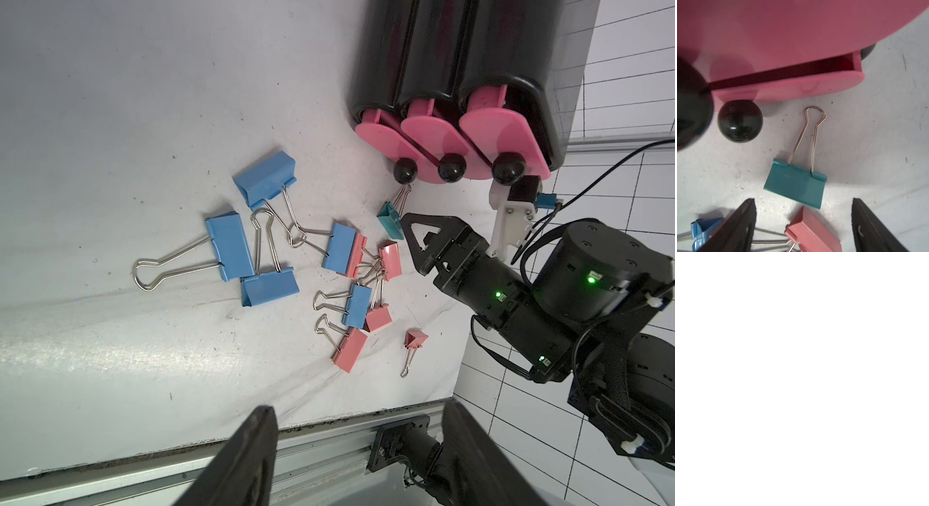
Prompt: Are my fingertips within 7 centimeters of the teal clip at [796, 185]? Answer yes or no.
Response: yes

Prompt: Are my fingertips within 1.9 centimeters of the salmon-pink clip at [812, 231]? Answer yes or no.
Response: no

